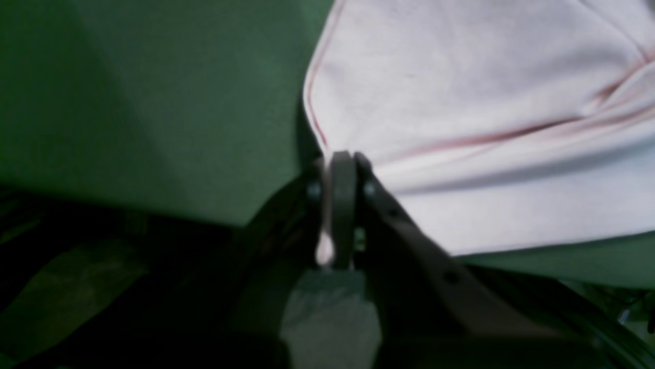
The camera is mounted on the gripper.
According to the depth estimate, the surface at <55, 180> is 11.4 centimetres from the camera.
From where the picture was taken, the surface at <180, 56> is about 10.7 centimetres away.
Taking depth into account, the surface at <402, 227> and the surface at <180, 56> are 10.4 centimetres apart.
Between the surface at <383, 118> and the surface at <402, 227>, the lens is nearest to the surface at <402, 227>.
